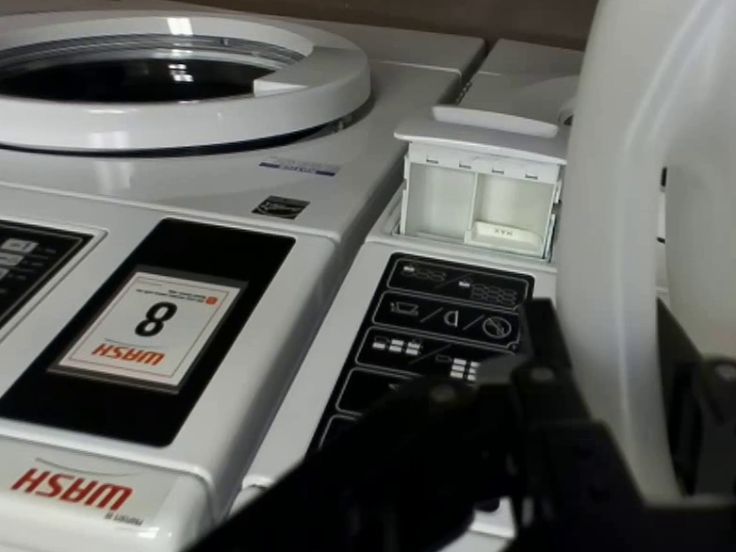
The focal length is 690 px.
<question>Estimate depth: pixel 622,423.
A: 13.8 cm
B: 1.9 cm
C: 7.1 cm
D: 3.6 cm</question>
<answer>A</answer>
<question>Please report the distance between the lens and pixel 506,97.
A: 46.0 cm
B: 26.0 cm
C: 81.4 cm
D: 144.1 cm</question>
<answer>C</answer>
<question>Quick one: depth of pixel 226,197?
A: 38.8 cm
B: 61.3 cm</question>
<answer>B</answer>
